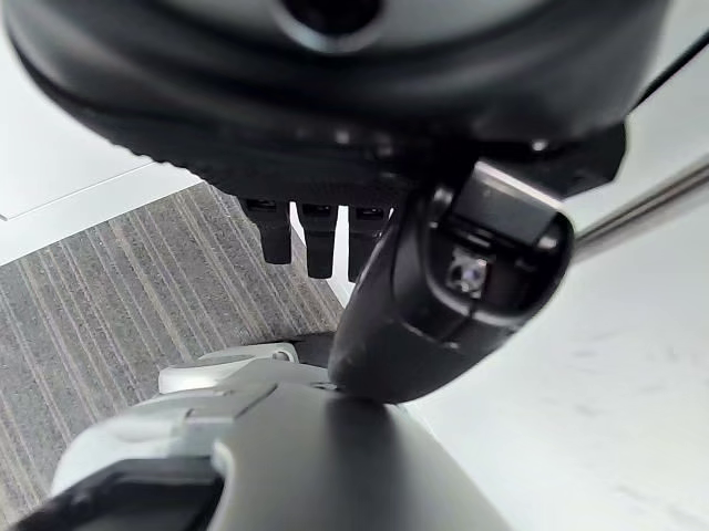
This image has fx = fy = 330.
Operator: Determine whether the point at 314,193 is positioned at a distance of less than 30 millimetres from the camera.
Robot: no
Operator: Give the depth of the point at 175,237 relative to the camera. [millimeters] A rough figure will do. Say it as you would aloud.
Robot: six hundred twenty-nine millimetres
Operator: What's the range from the camera to the point at 204,487? [millimeters] A rough figure will do. Say it as you would aloud.
Robot: sixty-two millimetres
Operator: What's the depth to the point at 614,128? [millimeters] A rough figure will do. Say it as you would aloud.
Robot: sixty-two millimetres
Operator: If you measured from the camera, how much farther would the point at 588,465 be than the point at 145,479? [millimeters] A rough figure will do. Say it as you would aloud.
Robot: one hundred forty-seven millimetres
